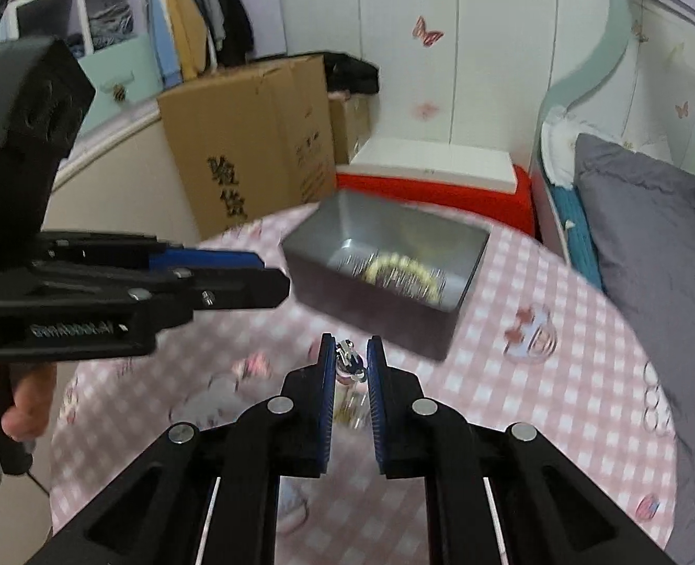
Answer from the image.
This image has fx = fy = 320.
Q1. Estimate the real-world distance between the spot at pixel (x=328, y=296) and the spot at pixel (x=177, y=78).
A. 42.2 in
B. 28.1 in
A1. A

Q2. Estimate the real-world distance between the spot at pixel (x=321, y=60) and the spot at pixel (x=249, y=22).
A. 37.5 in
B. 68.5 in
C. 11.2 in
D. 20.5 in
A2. D

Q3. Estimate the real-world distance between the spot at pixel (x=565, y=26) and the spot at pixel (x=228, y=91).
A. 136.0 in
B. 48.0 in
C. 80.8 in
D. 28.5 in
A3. B

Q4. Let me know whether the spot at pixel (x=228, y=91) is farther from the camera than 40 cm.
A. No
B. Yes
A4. B

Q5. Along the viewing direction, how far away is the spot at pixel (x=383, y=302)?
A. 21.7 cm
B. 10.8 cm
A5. A

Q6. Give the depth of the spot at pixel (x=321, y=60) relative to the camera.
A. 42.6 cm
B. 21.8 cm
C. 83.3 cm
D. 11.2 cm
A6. C

